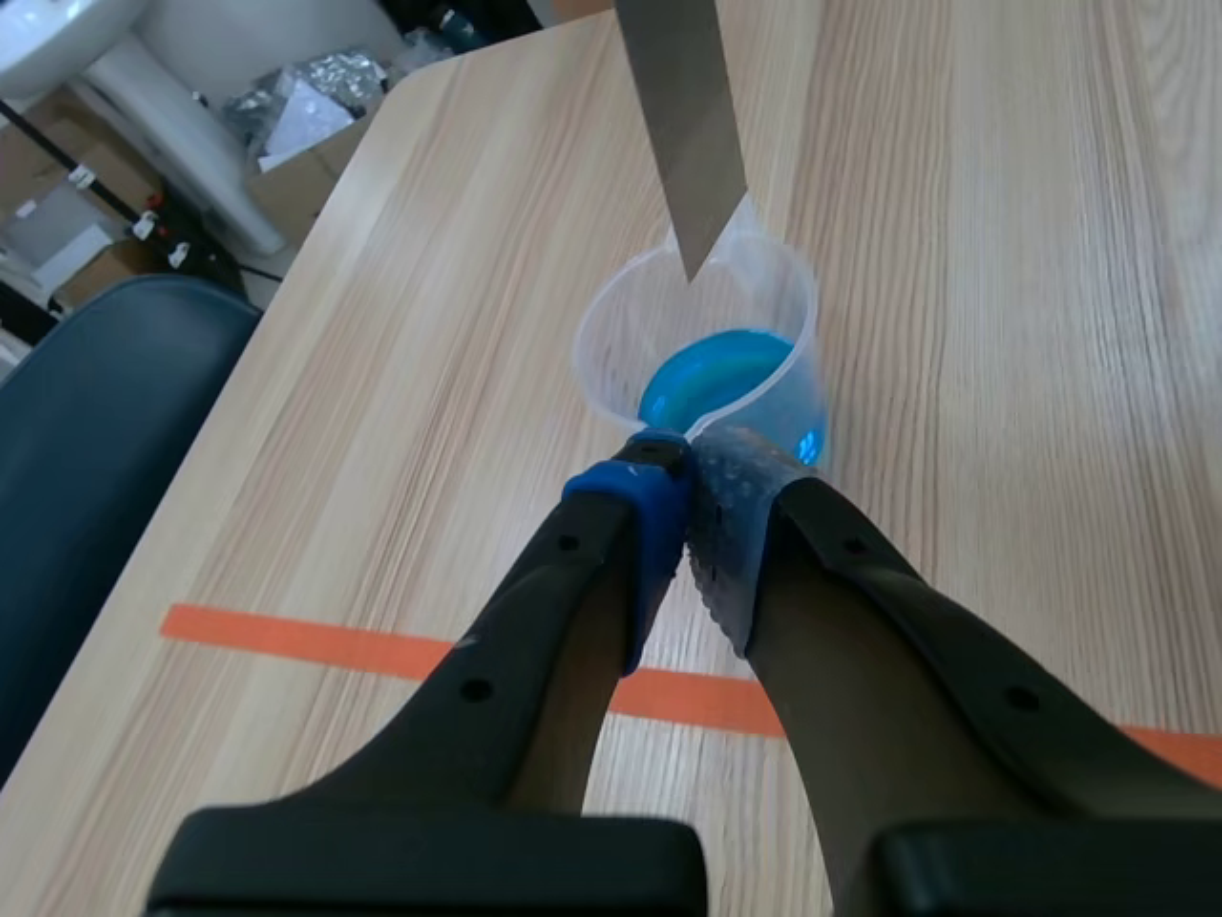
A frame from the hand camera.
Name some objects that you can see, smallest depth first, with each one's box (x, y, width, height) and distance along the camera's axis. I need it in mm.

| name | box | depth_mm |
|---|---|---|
| orange tape strip | [160, 604, 1062, 185] | 286 |
| dark blue chair | [0, 277, 260, 508] | 524 |
| cardboard box | [0, 90, 160, 132] | 1914 |
| cardboard box | [55, 239, 109, 70] | 1945 |
| cardboard box | [246, 111, 130, 135] | 2068 |
| clear plastic bag | [221, 48, 169, 122] | 2110 |

